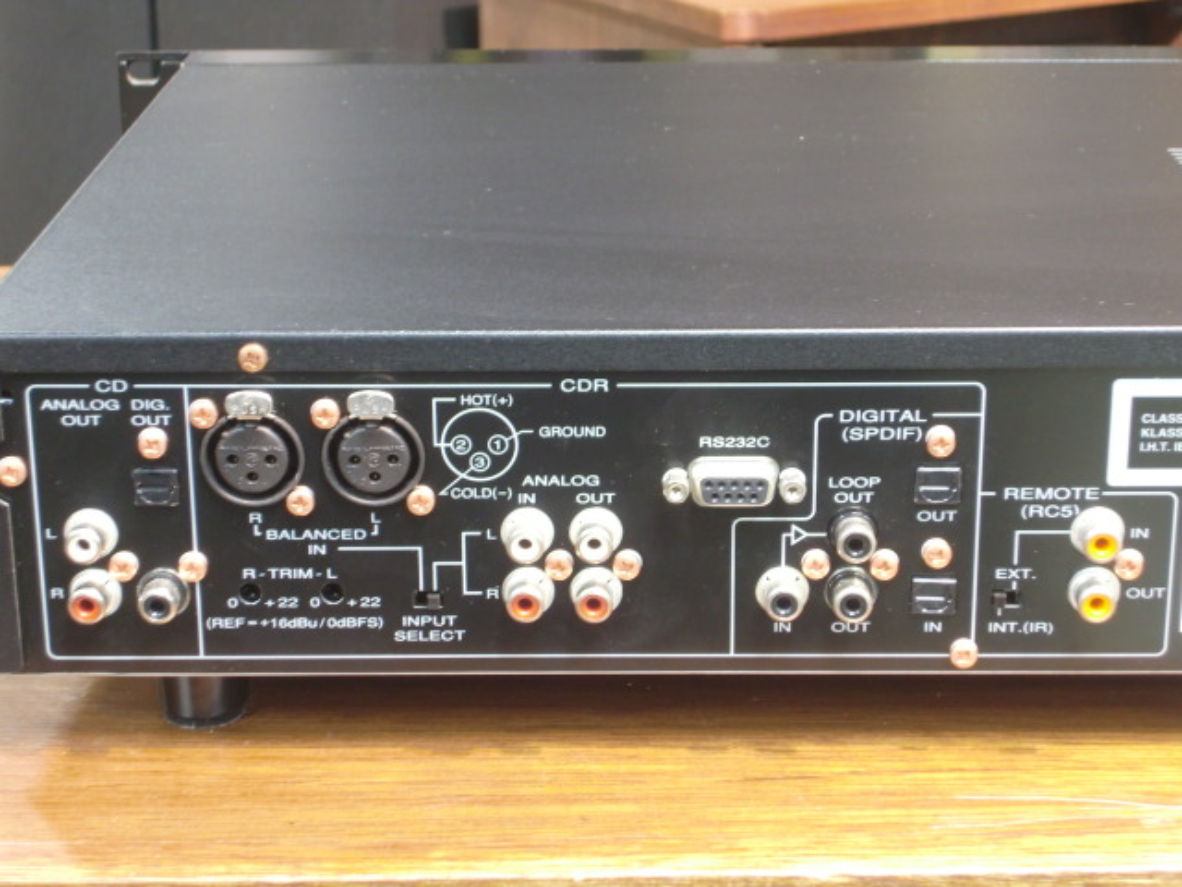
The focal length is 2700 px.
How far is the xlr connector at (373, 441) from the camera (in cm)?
57.6
